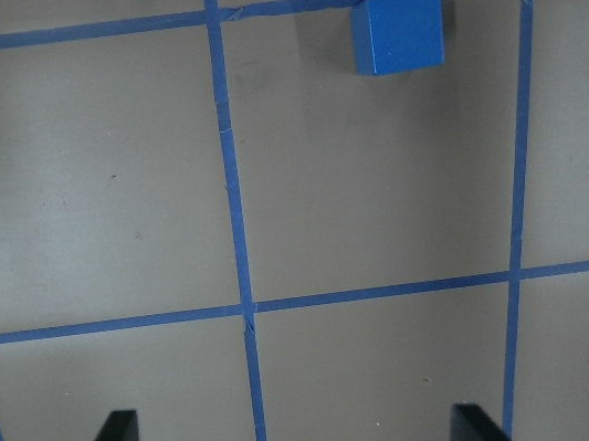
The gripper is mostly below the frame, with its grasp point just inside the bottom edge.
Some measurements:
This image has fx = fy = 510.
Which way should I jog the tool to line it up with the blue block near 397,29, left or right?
Right.
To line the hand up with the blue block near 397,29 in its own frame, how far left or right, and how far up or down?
8.4cm right, 17.7cm up.
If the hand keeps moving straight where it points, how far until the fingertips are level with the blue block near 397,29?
About 19.8cm.
